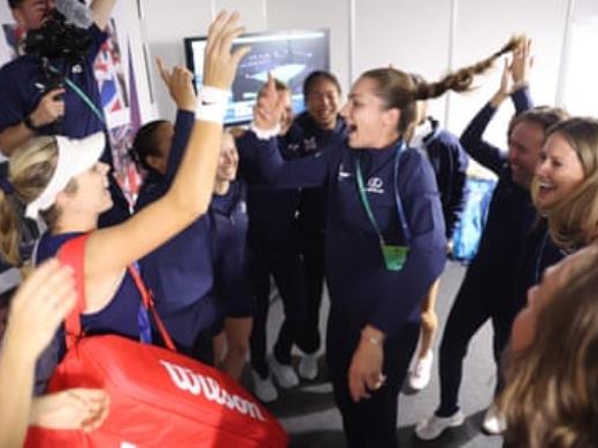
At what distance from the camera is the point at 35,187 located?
118 cm

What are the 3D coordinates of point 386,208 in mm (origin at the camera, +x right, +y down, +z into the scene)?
(287, -51, 1528)

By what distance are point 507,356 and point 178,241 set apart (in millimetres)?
1157

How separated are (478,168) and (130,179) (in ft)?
9.60

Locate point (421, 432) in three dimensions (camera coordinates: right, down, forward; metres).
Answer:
(0.59, 1.00, 2.24)

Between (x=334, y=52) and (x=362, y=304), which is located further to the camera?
(x=334, y=52)

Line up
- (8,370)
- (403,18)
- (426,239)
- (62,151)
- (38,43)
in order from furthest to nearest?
(403,18), (38,43), (426,239), (62,151), (8,370)

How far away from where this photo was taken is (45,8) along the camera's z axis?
6.13 ft

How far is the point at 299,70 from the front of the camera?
4.33 meters

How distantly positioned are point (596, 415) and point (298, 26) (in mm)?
4625

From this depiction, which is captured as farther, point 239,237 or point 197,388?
point 239,237

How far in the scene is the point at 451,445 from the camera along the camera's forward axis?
2.21 meters

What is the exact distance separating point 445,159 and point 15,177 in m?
2.04

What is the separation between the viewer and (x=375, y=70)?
1.59 meters

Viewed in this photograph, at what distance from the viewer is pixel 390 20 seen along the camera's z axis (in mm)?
4297

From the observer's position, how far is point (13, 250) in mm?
1314

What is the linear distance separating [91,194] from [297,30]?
3.49 m

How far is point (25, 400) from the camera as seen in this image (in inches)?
28.7

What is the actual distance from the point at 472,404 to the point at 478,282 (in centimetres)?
85

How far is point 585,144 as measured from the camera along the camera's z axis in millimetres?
1397

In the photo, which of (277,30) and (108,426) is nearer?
(108,426)

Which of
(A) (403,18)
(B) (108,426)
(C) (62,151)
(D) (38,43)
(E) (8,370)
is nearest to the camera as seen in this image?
(E) (8,370)

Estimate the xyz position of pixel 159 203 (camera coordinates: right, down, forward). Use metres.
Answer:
(-0.29, -0.04, 0.99)
